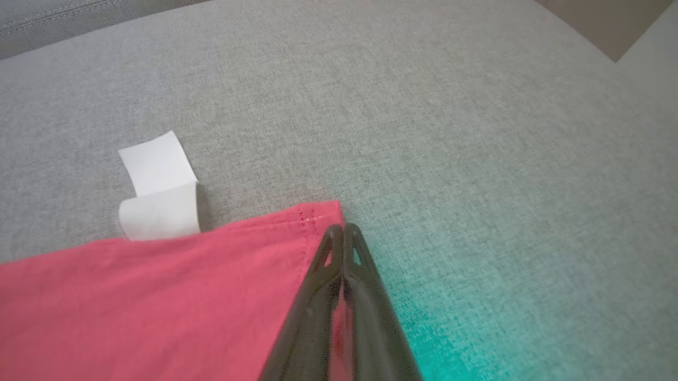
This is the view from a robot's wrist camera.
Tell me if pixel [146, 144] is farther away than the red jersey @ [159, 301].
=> Yep
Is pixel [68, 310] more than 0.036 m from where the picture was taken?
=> Yep
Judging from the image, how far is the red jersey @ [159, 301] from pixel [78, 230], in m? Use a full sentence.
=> distance from the red jersey @ [159, 301] to pixel [78, 230] is roughly 0.051 m
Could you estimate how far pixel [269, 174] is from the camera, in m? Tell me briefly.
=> The picture puts pixel [269, 174] at a depth of 0.118 m.
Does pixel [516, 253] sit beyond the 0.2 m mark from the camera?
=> Nope
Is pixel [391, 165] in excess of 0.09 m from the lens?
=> Yep
